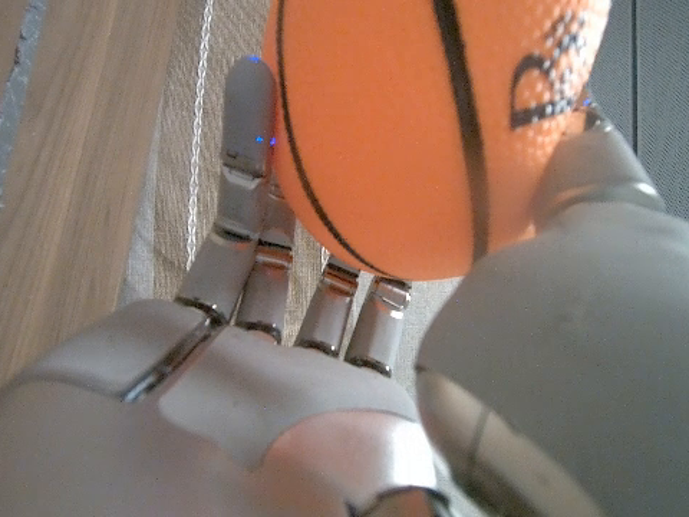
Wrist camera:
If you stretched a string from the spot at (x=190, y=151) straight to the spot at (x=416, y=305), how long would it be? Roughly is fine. 45 cm.
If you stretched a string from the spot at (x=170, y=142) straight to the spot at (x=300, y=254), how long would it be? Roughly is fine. 26 cm.
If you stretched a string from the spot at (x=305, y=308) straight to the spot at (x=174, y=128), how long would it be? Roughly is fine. 34 cm.
